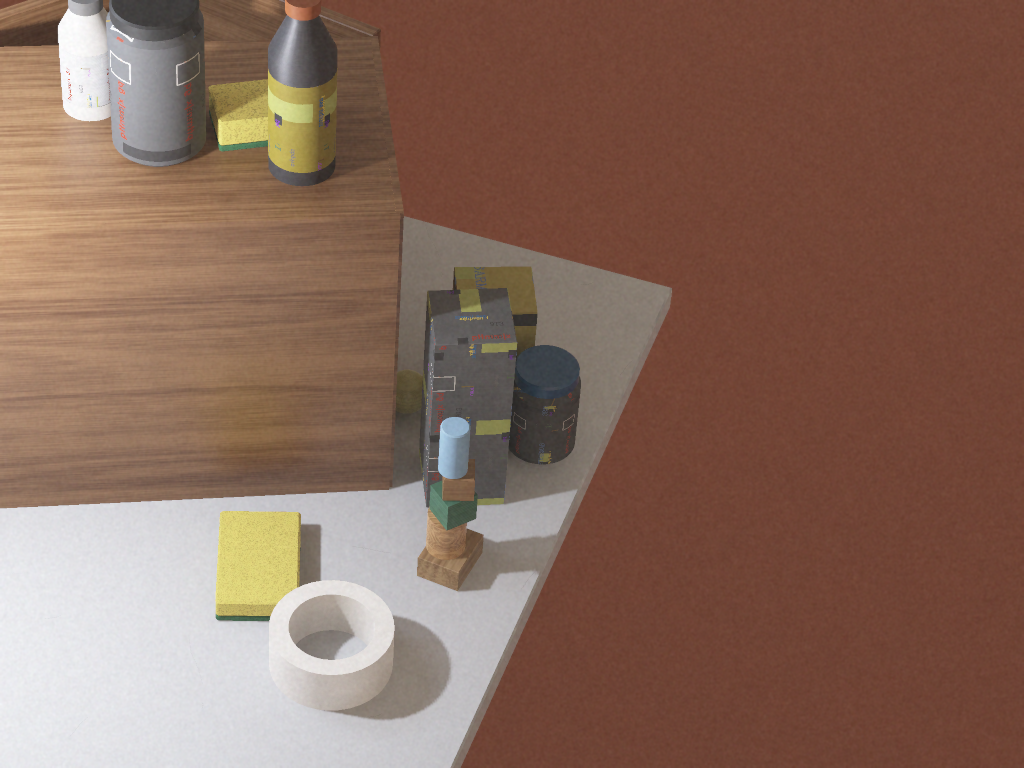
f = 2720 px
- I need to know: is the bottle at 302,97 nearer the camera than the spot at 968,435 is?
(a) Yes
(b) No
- (a) Yes
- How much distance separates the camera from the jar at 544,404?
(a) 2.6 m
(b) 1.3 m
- (a) 2.6 m
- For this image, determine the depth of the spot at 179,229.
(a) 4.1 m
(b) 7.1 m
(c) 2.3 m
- (c) 2.3 m
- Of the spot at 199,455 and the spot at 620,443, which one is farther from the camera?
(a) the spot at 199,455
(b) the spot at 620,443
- (b) the spot at 620,443
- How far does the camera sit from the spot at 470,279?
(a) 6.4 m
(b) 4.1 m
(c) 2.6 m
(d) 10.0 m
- (c) 2.6 m
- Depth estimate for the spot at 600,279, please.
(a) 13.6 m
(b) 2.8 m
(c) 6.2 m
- (b) 2.8 m
